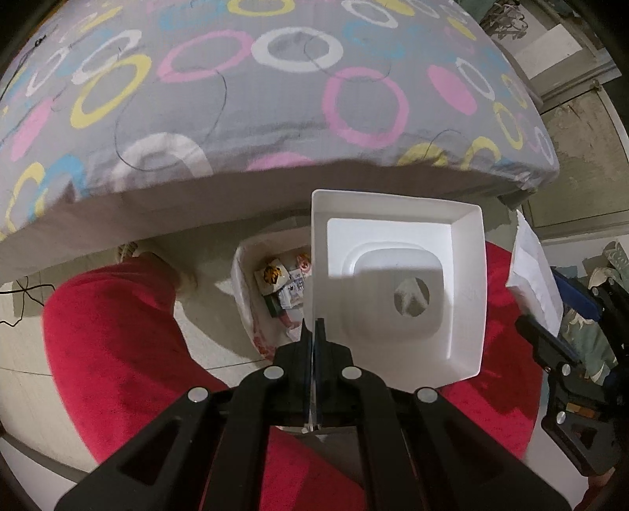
[INFO] the trash bag at [252, 311]–point [431, 212] distance (inches): 13.0
[INFO] nearer item, point [235, 103] vs the trash bag at [252, 311]: point [235, 103]
[INFO] depth of point [446, 362] (inches): 4.8
[INFO] d(point [446, 362], point [432, 279]) (inches): 2.1
[INFO] point [431, 212] depth estimate (inches): 4.7
